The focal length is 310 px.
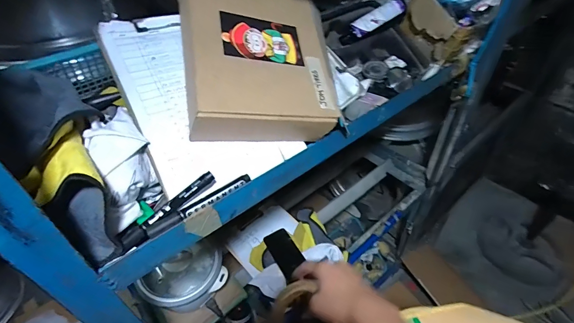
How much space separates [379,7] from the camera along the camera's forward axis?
0.746m

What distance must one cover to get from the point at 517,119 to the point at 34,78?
91.74 inches

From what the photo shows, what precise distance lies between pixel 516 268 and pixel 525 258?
7.3 centimetres

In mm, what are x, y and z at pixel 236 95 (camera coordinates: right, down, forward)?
(-67, -86, 408)

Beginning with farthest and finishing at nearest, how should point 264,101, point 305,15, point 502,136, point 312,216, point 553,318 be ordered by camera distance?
point 502,136
point 553,318
point 312,216
point 305,15
point 264,101

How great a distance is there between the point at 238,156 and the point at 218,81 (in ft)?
0.364

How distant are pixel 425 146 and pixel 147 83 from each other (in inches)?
57.72

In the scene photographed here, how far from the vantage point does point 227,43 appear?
1.419ft

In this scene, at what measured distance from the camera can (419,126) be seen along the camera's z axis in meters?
1.500

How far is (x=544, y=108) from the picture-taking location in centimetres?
177.6

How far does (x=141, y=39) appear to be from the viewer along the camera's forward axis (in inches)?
18.53

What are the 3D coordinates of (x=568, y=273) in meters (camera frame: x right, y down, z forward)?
(1.445, 0.574, 1.593)

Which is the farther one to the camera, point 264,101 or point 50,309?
point 50,309

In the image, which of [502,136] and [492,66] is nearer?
[492,66]

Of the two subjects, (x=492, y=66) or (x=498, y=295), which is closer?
(x=492, y=66)

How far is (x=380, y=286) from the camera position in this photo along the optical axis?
1.465 m

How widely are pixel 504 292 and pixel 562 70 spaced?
1.217 metres

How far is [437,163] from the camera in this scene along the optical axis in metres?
1.144

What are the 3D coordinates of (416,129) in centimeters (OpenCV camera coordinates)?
(62.9, -15.3, 150.6)

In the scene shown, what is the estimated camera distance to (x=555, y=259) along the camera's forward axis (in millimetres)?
1617

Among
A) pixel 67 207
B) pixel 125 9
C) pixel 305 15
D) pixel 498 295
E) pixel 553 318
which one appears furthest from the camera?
pixel 498 295

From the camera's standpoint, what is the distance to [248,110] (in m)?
0.411

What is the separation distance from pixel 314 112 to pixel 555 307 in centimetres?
177.6
